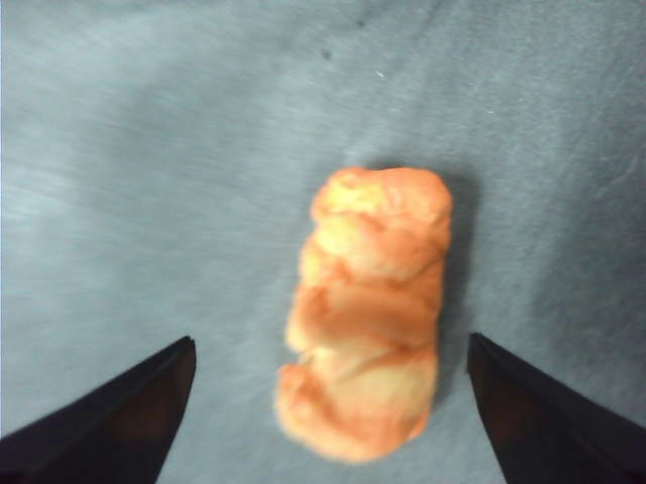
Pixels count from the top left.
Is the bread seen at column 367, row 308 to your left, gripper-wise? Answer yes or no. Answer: no
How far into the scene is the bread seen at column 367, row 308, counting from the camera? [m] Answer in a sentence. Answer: The depth is 0.165 metres.
